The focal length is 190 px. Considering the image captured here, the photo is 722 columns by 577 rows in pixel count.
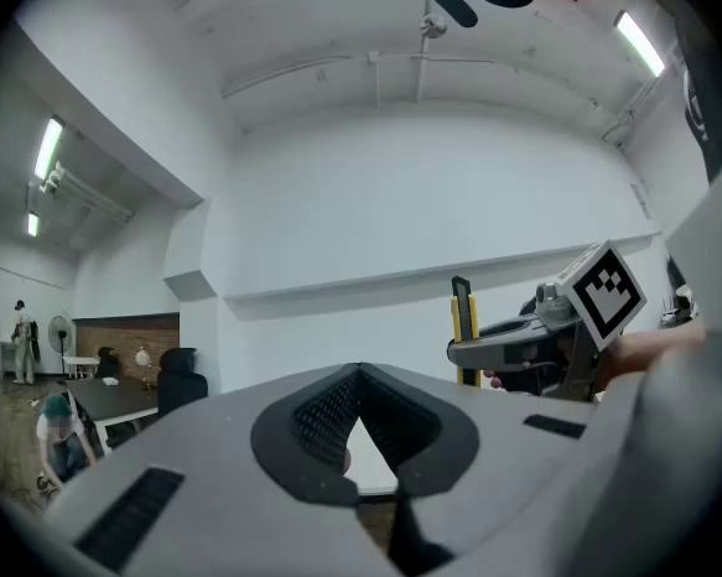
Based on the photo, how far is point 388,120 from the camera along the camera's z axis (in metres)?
1.10

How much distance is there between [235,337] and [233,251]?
55.3 centimetres

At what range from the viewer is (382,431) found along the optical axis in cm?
8.7

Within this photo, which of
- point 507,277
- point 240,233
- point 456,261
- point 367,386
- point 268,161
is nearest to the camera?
point 367,386

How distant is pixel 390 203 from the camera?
0.96m

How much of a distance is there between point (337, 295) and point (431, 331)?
1.837 feet

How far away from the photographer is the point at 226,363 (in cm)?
93.6

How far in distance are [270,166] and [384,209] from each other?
0.95 meters

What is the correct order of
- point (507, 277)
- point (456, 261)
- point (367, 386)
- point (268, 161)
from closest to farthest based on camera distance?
point (367, 386), point (456, 261), point (507, 277), point (268, 161)

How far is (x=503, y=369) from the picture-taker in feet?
0.47

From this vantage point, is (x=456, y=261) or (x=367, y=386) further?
(x=456, y=261)

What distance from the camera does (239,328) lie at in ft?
3.64

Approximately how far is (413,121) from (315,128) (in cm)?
77.4

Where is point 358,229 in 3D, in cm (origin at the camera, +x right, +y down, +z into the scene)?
(-1.3, -31.1, 95.4)

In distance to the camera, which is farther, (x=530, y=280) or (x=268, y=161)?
(x=268, y=161)

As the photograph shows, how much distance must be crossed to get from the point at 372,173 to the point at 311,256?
627mm

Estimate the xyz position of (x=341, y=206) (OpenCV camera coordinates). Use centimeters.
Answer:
(-11.2, -46.8, 99.4)

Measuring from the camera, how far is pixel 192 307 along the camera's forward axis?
0.97 meters

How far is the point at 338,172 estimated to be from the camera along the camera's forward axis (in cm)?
104.3

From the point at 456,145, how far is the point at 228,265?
5.634 ft

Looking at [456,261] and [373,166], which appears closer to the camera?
[456,261]

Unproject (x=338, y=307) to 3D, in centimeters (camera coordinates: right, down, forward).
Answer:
(-12.6, 11.0, 105.5)

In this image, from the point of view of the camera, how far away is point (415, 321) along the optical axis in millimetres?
992
